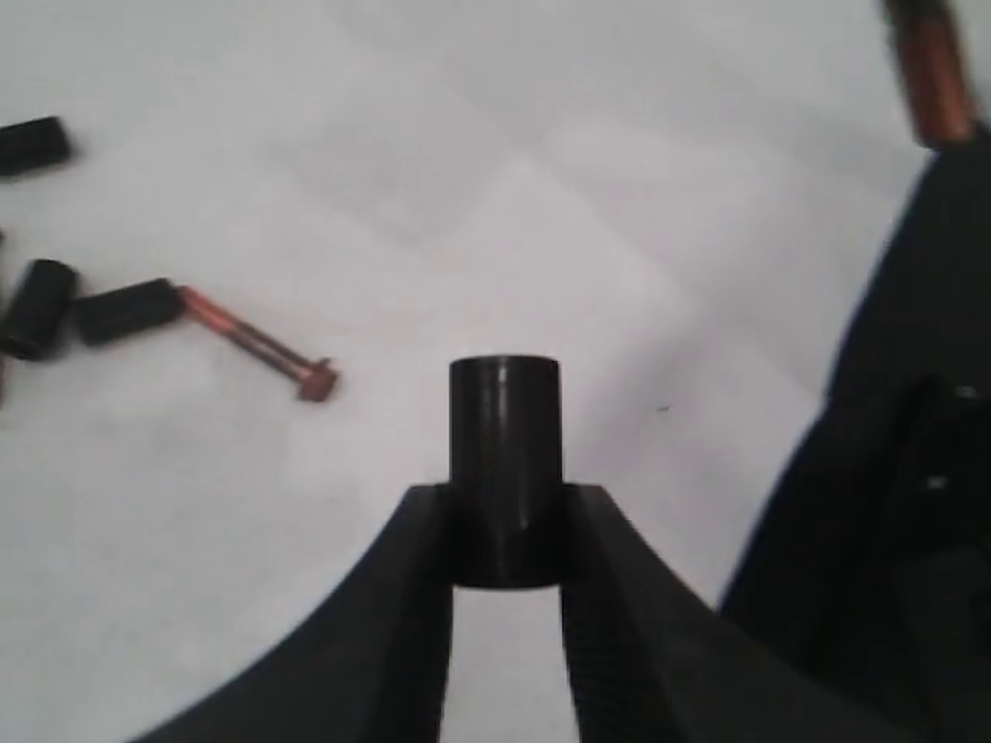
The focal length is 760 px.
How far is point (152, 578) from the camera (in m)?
0.25
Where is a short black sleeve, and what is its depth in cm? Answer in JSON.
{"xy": [507, 415], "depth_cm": 11.2}
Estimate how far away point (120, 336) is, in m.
0.27
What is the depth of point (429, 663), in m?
0.09
